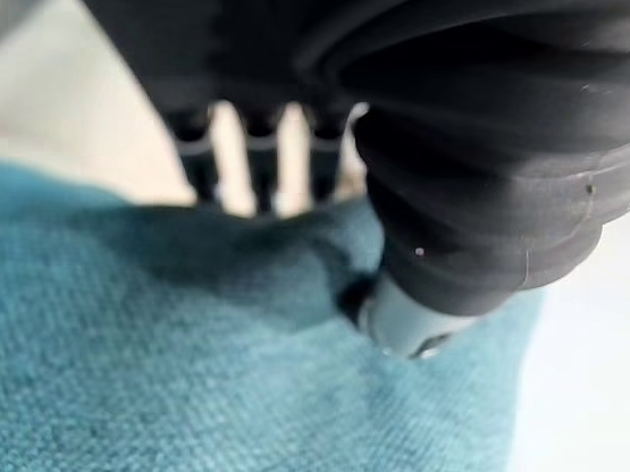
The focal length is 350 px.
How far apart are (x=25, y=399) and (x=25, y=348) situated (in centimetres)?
1.3

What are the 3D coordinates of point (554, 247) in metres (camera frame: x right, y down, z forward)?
(0.048, 0.003, 0.073)

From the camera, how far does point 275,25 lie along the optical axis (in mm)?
76

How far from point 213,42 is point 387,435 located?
0.102 meters

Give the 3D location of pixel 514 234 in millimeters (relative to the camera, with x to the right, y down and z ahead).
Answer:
(38, 0, 68)

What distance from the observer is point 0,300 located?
0.089 m

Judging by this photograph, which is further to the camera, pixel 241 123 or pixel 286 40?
pixel 241 123

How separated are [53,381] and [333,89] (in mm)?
92

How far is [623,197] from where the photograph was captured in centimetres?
6.8

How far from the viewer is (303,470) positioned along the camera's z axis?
80 mm

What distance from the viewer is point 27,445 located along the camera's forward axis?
71mm

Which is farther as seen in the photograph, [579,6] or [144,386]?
[144,386]

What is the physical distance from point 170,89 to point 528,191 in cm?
8.8

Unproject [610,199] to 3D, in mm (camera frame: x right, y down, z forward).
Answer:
(54, -7, 68)

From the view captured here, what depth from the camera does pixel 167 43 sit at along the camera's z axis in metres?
0.083

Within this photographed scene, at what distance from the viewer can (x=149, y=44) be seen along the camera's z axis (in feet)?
0.275

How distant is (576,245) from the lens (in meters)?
0.075

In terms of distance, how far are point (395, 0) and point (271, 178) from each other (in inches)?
3.62

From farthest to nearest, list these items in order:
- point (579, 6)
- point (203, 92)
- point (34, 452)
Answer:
point (203, 92), point (34, 452), point (579, 6)

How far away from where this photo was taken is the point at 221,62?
3.48 inches

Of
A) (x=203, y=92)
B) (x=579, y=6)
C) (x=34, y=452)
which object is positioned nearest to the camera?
(x=579, y=6)

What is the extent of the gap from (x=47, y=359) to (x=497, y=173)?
0.107 metres

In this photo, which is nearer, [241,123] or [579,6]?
[579,6]
